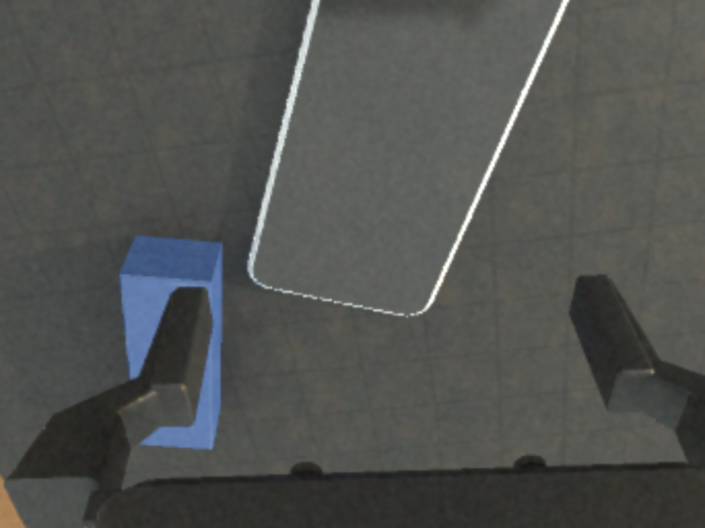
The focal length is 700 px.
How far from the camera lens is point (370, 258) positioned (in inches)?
10.83

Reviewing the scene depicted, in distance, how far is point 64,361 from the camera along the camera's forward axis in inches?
12.71

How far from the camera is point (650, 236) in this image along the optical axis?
10.97 inches

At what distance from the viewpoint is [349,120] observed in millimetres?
237
